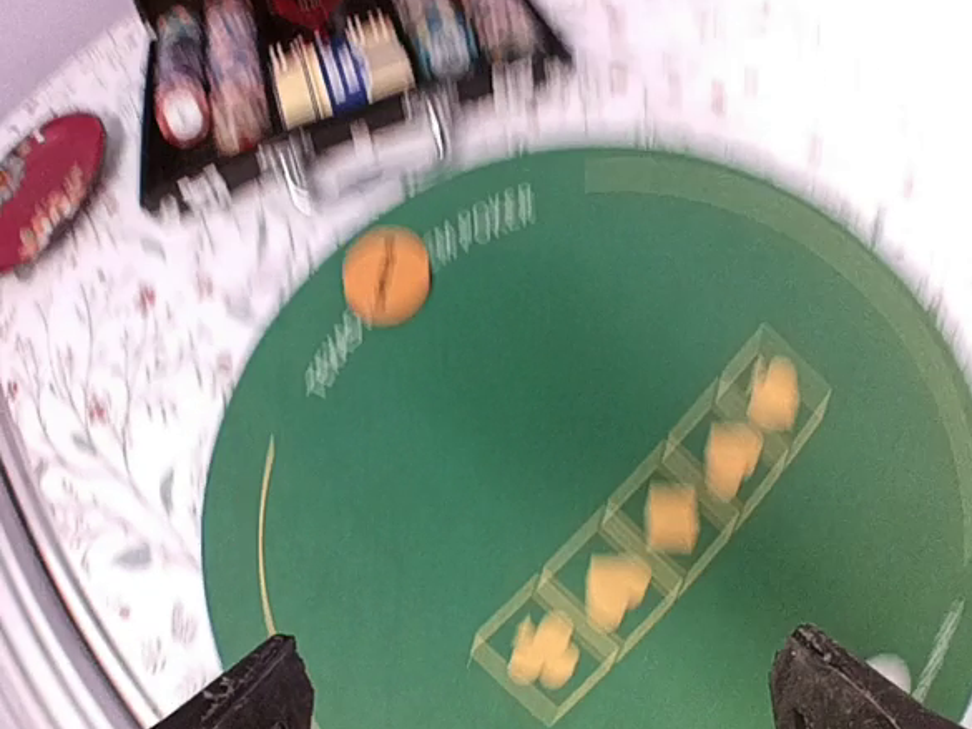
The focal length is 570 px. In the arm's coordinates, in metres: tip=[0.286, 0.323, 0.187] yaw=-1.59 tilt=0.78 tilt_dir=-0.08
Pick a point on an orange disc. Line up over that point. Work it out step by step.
Orange disc: at (386, 266)
Spot straight below the gripper: (518, 611)
Offset right in the image ≈ -0.074 m
Offset up in the image ≈ 0.182 m
Image right, in the arm's axes = (cos(yaw), sin(yaw)) = (cos(-1.59), sin(-1.59)) = (-0.019, -1.000)
Image up, in the arm's axes = (-sin(yaw), cos(yaw)) = (1.000, -0.019)
Move = offset right · image right + offset up · image up = -0.074 · (-0.019, -1.000) + 0.182 · (1.000, -0.019) = (0.183, 0.071) m
Target = tip + move = (0.286, 0.323) + (0.183, 0.071) = (0.469, 0.394) m
Distance to move = √(0.183² + 0.071²) = 0.196 m
Lined up before moving (within 0.02 m)? 0.196 ≥ 0.02, so no
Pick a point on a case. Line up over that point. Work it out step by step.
Case: at (186, 180)
Spot straight below the gripper: (518, 611)
Offset right in the image ≈ -0.203 m
Offset up in the image ≈ 0.232 m
Image right, in the arm's axes = (cos(yaw), sin(yaw)) = (cos(-1.59), sin(-1.59)) = (-0.019, -1.000)
Image up, in the arm's axes = (-sin(yaw), cos(yaw)) = (1.000, -0.019)
Move = offset right · image right + offset up · image up = -0.203 · (-0.019, -1.000) + 0.232 · (1.000, -0.019) = (0.236, 0.199) m
Target = tip + move = (0.286, 0.323) + (0.236, 0.199) = (0.522, 0.522) m
Distance to move = √(0.236² + 0.199²) = 0.309 m
Lined up before moving (within 0.02 m)? 0.309 ≥ 0.02, so no
